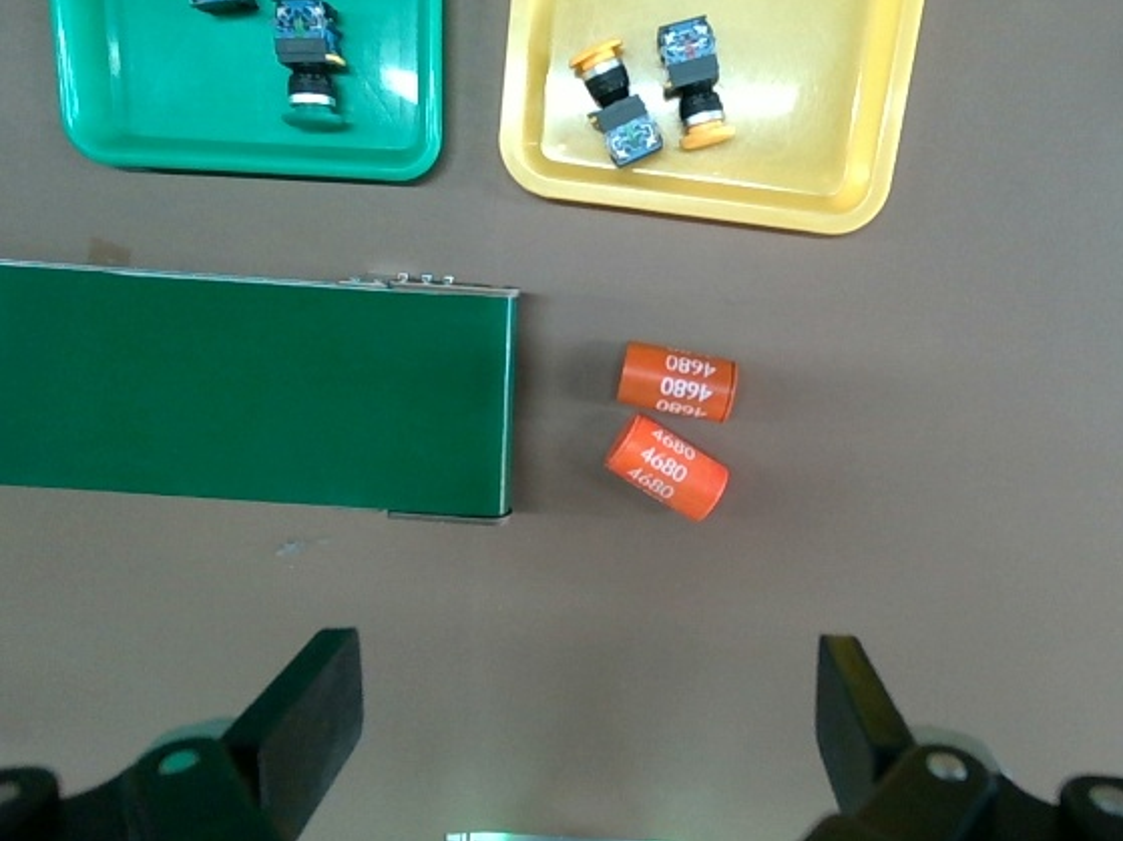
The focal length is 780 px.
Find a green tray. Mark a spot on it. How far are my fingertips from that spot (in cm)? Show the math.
Where the fingertips would meet: pixel (597, 653), depth ≈ 16.4 cm
Green tray: pixel (167, 85), depth ≈ 53.6 cm
Forward = object depth - fingertip depth = 53.6 - 16.4 = 37.2 cm
Right of the fingertips ≈ -32.4 cm
Down from the fingertips ≈ -25.9 cm
Total distance = √(forward² + right² + down²) = √(37.2² + (-32.4)² + (-25.9)²) = 55.7 cm
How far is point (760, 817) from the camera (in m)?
0.661
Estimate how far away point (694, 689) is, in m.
0.635
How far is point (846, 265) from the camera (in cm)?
56.4
